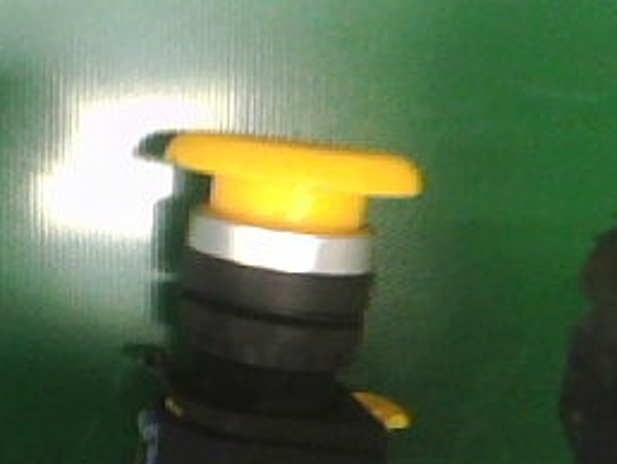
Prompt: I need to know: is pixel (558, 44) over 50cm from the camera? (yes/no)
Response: No.

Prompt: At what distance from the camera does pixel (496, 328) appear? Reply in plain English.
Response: By my estimate, pixel (496, 328) is 21.9cm from the camera.

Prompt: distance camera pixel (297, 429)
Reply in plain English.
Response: The scene depth at pixel (297, 429) is 17.8cm.

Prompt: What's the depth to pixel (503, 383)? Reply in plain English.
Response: Pixel (503, 383) has a depth from the camera of 22.0cm.

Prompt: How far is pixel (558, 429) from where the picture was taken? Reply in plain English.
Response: Along the camera's viewing axis, pixel (558, 429) is 22.4cm out.

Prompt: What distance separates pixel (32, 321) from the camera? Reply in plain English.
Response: In camera coordinates, pixel (32, 321) has a depth of 19.7cm.

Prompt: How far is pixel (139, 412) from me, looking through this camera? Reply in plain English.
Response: The scene depth at pixel (139, 412) is 20.3cm.

